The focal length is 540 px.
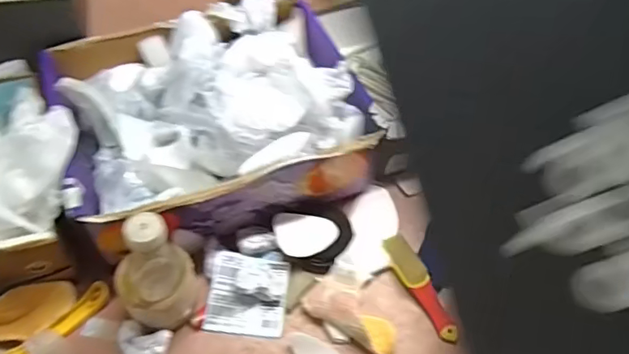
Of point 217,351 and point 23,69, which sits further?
point 23,69

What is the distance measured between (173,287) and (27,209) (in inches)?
7.75

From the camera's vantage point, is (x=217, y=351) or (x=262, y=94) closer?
(x=217, y=351)

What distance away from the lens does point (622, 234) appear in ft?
0.62

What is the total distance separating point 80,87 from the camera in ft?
2.48

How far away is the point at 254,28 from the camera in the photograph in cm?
90.8

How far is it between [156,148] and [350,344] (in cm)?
37.5

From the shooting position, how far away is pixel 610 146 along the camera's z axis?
192 millimetres

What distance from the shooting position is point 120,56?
2.790 feet

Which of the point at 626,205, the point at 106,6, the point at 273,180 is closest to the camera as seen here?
the point at 626,205

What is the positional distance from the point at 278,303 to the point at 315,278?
65 mm

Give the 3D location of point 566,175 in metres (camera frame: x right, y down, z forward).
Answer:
(0.091, 0.000, 0.196)

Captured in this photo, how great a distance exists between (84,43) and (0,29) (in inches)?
4.37

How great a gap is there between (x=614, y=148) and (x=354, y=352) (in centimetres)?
57.5

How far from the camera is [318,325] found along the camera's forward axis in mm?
717

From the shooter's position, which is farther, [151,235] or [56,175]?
[56,175]

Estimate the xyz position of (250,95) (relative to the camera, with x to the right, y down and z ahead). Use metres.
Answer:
(-0.094, -0.118, 0.785)

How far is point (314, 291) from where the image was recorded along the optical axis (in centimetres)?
72.9

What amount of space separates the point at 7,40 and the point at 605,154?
829 mm

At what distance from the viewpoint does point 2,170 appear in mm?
633

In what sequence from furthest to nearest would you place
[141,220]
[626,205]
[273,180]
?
1. [273,180]
2. [141,220]
3. [626,205]

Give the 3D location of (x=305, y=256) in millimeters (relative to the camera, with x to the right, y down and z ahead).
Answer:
(-11, 108, 730)

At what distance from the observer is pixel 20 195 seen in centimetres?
62.4
